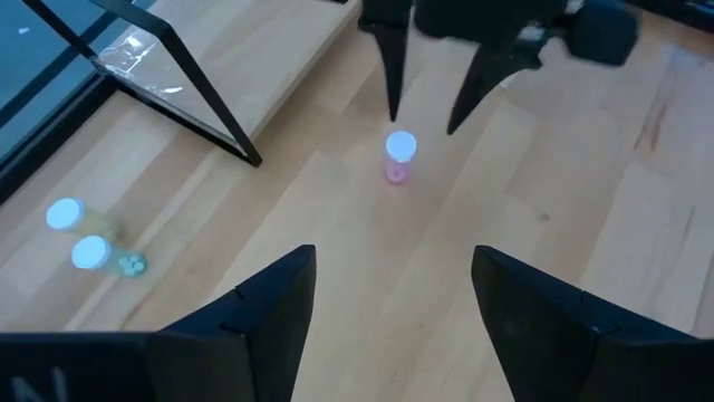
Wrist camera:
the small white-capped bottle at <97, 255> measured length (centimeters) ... 6.4
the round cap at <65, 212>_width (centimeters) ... 3.0
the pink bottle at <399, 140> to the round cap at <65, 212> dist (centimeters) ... 28.3
